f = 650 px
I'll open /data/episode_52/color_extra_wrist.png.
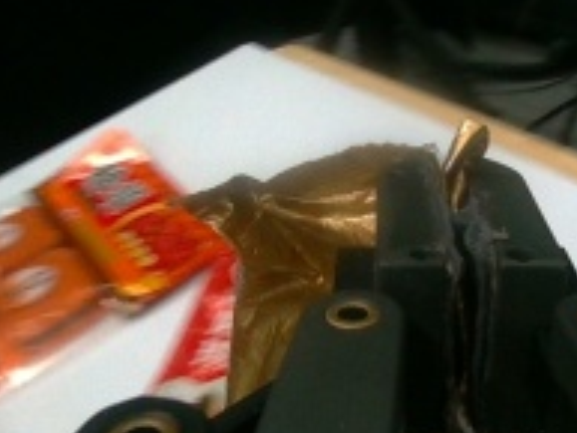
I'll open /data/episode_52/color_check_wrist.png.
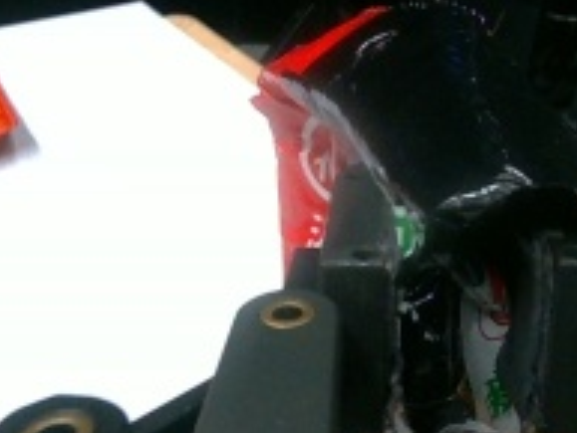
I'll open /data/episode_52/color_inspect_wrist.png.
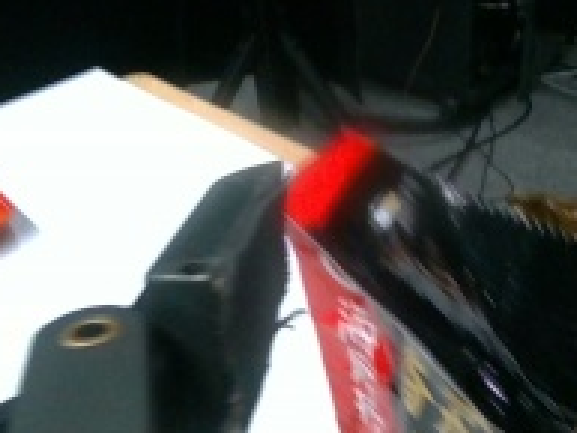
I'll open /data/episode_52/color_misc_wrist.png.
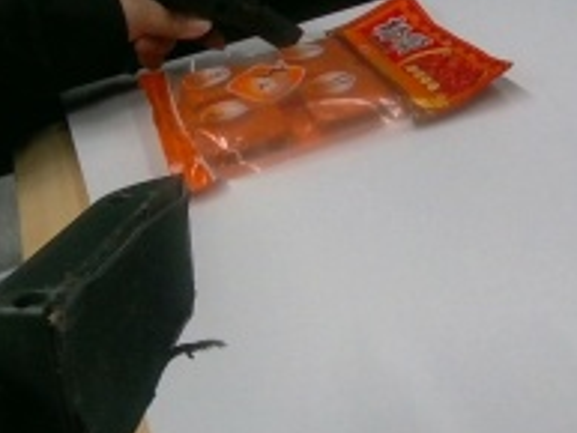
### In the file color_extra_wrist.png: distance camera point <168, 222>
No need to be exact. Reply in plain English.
From where the picture was taken, point <168, 222> is about 487 millimeters away.

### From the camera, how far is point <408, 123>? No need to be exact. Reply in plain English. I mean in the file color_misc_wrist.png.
The distance between the lens and point <408, 123> is 457 millimeters.

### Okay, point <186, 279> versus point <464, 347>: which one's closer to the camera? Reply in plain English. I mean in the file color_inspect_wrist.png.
Of point <186, 279> and point <464, 347>, the lower depth value goes to point <186, 279>.

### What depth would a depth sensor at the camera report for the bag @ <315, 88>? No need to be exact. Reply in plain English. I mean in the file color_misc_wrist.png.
The distance from the camera to the bag @ <315, 88> comes out to 484 millimeters.

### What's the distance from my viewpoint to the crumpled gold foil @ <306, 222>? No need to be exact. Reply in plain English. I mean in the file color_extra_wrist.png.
The photo places the crumpled gold foil @ <306, 222> at a depth of 105 millimeters.

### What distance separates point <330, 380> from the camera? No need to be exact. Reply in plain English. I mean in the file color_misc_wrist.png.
Point <330, 380> sits 302 millimeters from the camera.

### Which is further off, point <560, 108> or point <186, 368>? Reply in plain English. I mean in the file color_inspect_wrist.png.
In terms of distance to the camera, between point <560, 108> and point <186, 368> the larger belongs to point <560, 108>.

